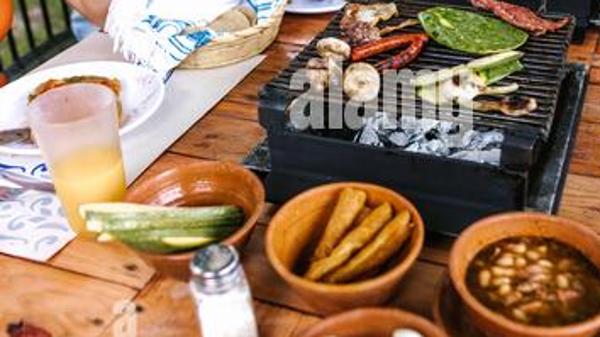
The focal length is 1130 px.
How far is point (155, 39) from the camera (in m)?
1.350
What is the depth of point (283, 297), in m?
1.020
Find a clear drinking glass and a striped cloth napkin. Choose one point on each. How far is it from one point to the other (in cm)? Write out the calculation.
Clear drinking glass: at (80, 146), depth ≈ 105.0 cm
Striped cloth napkin: at (188, 2), depth ≈ 142.5 cm
Difference across the image ≈ 17.8 cm
Depth difference = 142.5 − 105.0 = 37.5 cm
Straight-line distance = √(difference across the image² + depth difference²) = √(17.8² + 37.5²) = 41.5 cm
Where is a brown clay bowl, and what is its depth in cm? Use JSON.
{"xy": [377, 332], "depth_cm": 91.3}
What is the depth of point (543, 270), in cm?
96.9
